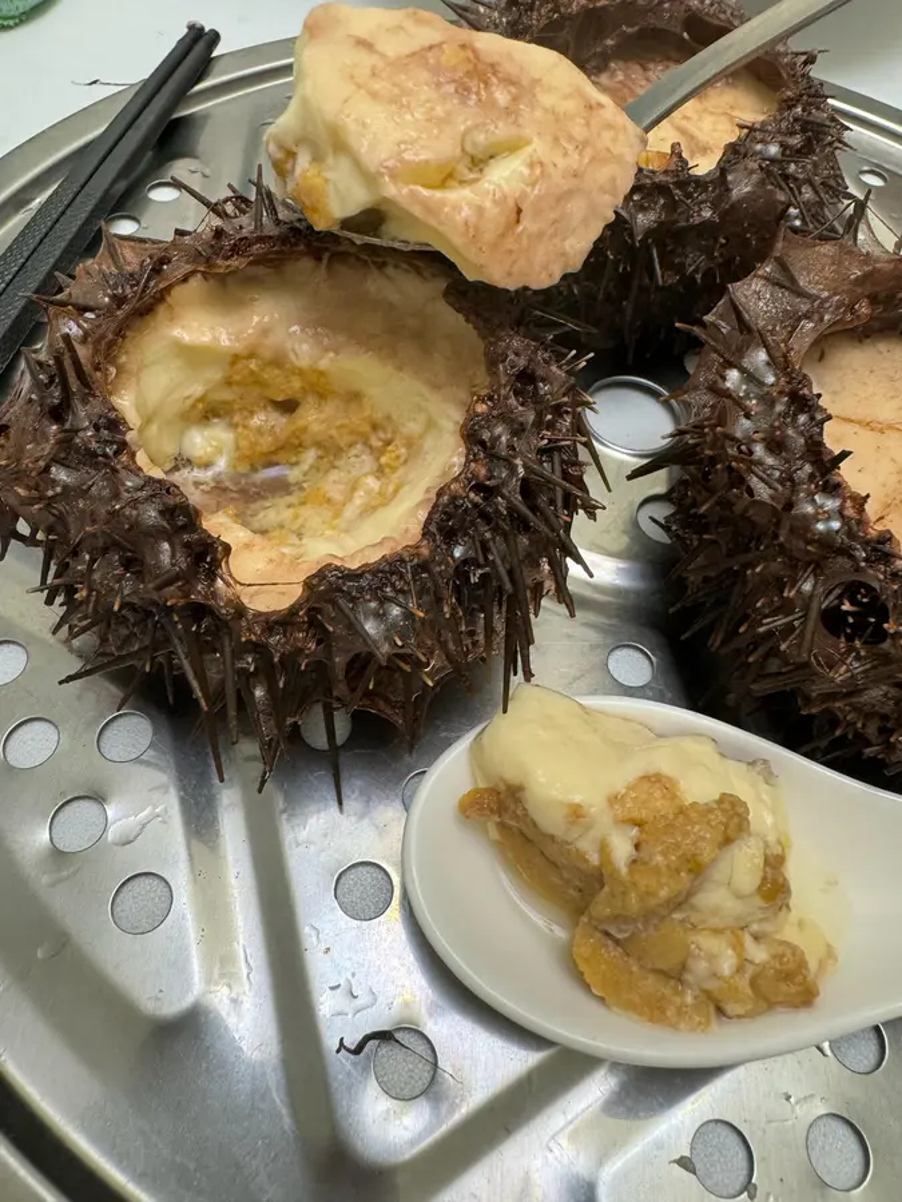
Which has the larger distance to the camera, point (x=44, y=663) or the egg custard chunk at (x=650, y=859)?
Point (x=44, y=663)

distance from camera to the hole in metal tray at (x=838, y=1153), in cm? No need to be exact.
About 19 centimetres

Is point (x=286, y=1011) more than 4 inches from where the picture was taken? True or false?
True

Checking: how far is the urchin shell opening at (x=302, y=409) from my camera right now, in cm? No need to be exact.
About 22 centimetres

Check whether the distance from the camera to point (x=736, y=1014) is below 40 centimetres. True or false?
True

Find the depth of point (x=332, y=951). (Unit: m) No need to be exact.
About 0.20 metres

